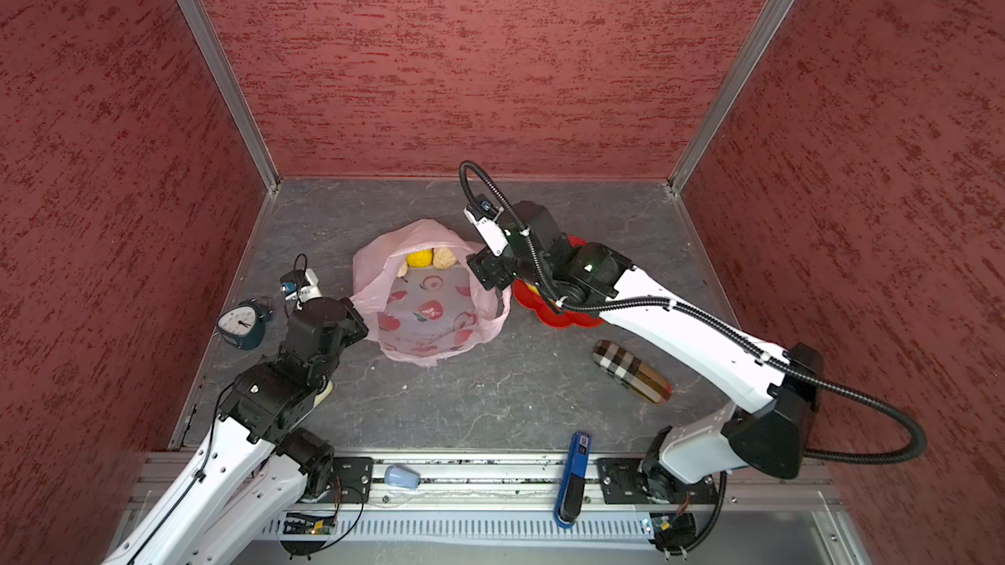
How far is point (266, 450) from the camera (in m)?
0.493
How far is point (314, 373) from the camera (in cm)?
54.0
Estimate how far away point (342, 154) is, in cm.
120.0
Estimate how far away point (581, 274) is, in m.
0.508
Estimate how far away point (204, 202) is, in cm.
94.4
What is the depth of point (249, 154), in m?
1.163
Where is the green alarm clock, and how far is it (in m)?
(242, 324), 0.899 m
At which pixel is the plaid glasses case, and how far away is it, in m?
(646, 381), 0.842 m
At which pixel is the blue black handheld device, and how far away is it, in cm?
(581, 442), 76.7 cm
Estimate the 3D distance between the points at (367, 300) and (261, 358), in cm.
23.3
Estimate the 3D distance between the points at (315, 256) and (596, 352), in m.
0.699
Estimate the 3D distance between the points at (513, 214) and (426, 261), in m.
0.518
